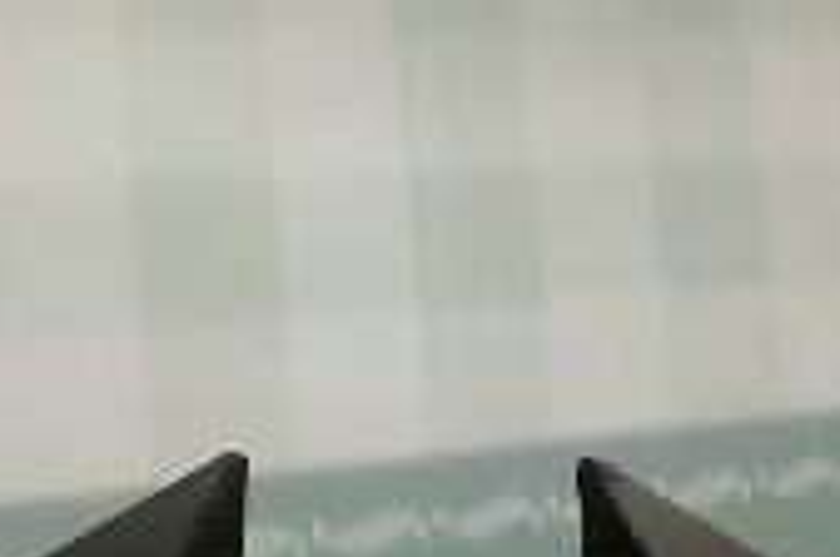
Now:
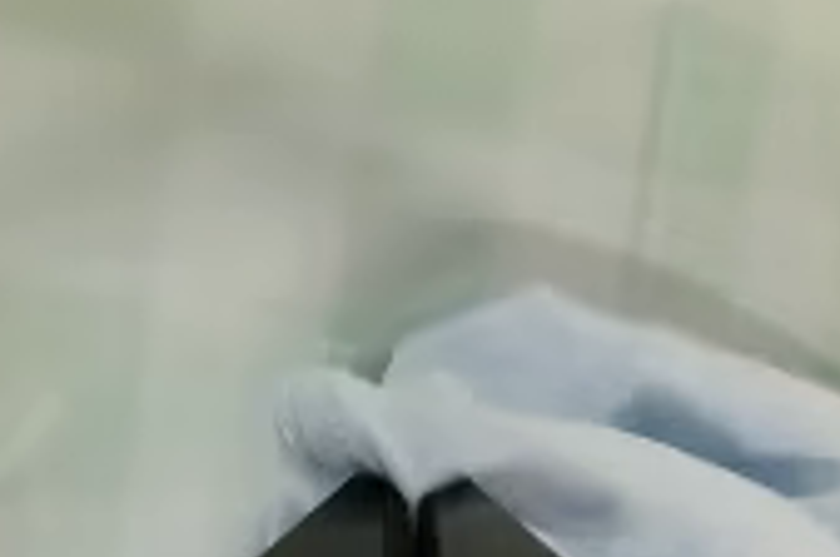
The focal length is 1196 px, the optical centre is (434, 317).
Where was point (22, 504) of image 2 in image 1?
out of view
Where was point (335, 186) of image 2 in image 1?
[112, 97]
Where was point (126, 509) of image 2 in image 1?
out of view
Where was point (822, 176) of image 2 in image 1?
[598, 14]
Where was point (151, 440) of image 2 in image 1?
out of view
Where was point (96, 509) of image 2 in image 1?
out of view
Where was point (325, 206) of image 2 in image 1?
[107, 113]
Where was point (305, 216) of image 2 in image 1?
[92, 123]
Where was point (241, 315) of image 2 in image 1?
[52, 204]
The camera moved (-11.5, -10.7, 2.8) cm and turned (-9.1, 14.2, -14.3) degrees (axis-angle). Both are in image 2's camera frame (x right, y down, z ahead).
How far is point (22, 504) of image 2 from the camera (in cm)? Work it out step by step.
Same point in image 1: out of view, so can't triangulate
Estimated depth ≈ 22.1 cm
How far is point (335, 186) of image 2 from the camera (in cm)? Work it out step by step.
Same point in image 1: (112, 97)
Lens distortion: small
With the camera's turn undone = (112, 97) rotated by (9.1, -14.2, 14.3) degrees = (-157, -267)
Parallax in x = -157 − 335 = -492 px
Pixels from centre = -157 − 434 = -591 px
Depth = (focal length × move right − pixels from centre × move ahead) / parallax = (1196 × (-11.5) − (-591) × 2.8) / (-492) = (-13754 − (-1654.8)) / (-492) = -12099.2 / (-492) = 24.6 cm
